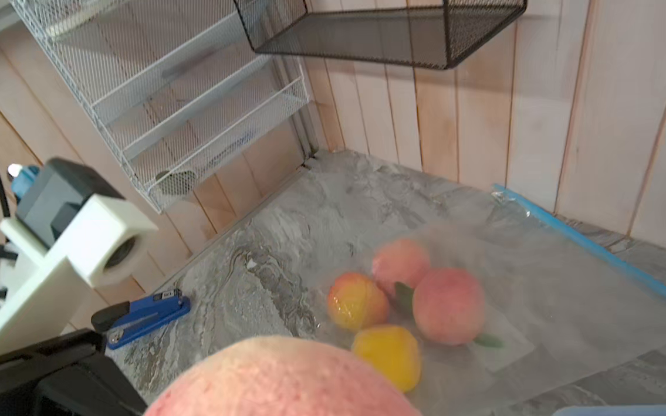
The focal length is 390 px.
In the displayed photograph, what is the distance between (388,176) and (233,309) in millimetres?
344

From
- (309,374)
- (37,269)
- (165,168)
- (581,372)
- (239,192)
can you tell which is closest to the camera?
(309,374)

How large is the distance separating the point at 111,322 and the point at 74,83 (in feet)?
1.101

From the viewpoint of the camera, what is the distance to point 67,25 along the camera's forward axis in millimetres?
476

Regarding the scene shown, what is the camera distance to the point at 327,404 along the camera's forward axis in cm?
6.8

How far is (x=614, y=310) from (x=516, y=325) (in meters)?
0.090

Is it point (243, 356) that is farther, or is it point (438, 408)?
point (438, 408)

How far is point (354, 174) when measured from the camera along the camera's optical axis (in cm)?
76.0

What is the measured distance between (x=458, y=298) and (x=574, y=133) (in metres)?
0.222

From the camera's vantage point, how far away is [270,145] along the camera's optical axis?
32.51 inches

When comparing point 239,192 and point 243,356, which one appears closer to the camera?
point 243,356

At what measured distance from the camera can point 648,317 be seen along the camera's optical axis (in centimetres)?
42.9

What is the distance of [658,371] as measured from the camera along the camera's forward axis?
390mm

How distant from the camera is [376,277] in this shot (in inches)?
19.35

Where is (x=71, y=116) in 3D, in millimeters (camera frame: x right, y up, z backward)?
(-416, 136, -589)

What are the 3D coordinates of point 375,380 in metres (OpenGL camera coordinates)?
(0.008, -0.033, -0.079)

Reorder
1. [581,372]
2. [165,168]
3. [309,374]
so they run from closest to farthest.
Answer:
1. [309,374]
2. [581,372]
3. [165,168]

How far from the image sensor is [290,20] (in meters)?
0.632

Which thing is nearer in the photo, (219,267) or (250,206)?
(219,267)

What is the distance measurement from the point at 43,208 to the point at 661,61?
498mm

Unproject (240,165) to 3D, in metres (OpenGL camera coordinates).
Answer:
(-0.195, 0.078, -0.800)

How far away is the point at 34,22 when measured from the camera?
17.91 inches

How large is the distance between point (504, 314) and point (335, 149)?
47.9 centimetres
